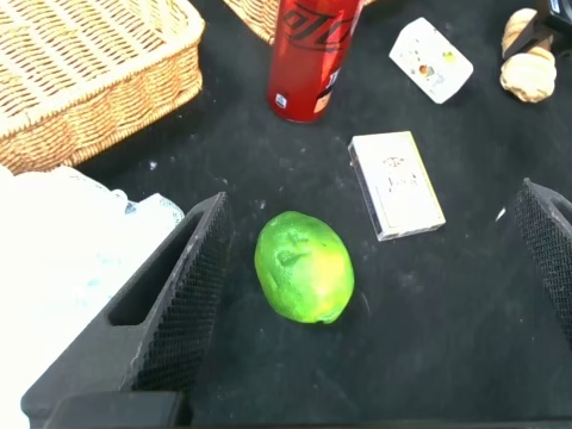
width across the green fruit @ <304, 267> (millimetres)	65
